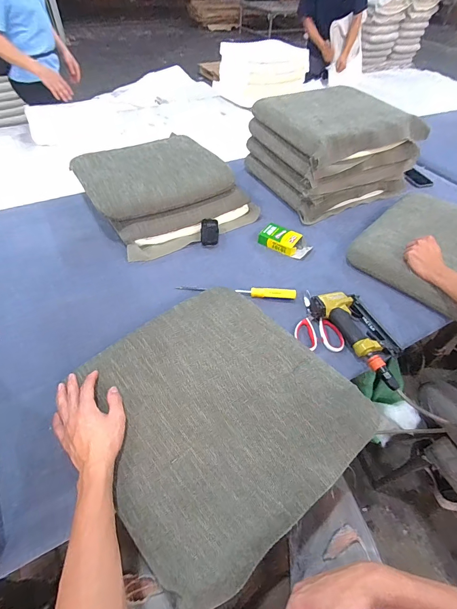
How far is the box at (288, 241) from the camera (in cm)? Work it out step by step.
Edges: (260, 231), (310, 251)
True span across the line of sight ≈ 16.0 cm
Span in the image = sqrt((310 - 260)^2 + (251 - 231)^2) = 54 px
Focal length ≈ 320 px
Depth = focal length * true span / span in the image = 320 * 16.0 / 54 = 94.8 cm
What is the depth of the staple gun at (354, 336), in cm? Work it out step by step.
Edges: (309, 303), (399, 385)
True span across the line of sight ≈ 27.7 cm
Span in the image = sqrt((399 - 309)^2 + (385 - 303)^2) = 122 px
Depth = focal length * true span / span in the image = 320 * 27.7 / 122 = 72.7 cm
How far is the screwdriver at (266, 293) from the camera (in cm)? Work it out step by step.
Edges: (235, 291), (297, 295)
True span across the line of sight ≈ 15.7 cm
Span in the image = sqrt((297 - 235)^2 + (295 - 291)^2) = 62 px
Depth = focal length * true span / span in the image = 320 * 15.7 / 62 = 81.0 cm
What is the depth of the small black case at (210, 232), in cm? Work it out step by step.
Edges: (209, 218), (209, 246)
True span across the line of sight ≈ 8.5 cm
Span in the image = 246 - 218 = 28 px
Depth = focal length * true span / span in the image = 320 * 8.5 / 28 = 97.1 cm
